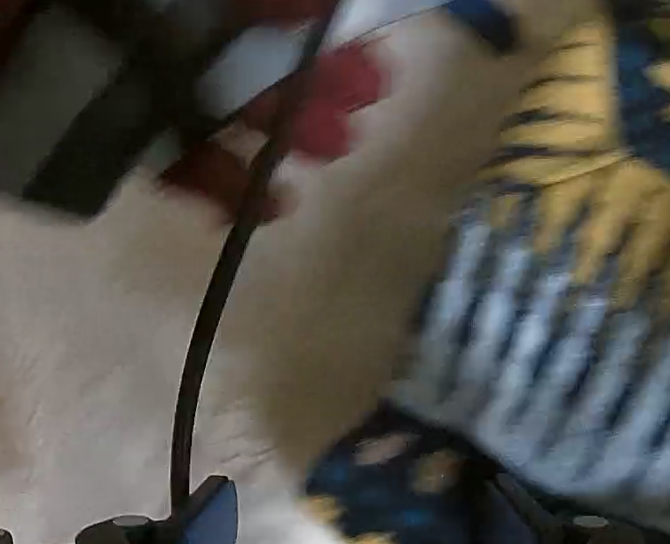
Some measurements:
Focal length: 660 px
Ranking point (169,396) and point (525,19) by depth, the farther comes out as point (525,19).
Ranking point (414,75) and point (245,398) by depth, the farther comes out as point (414,75).
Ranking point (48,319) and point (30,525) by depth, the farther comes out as point (48,319).
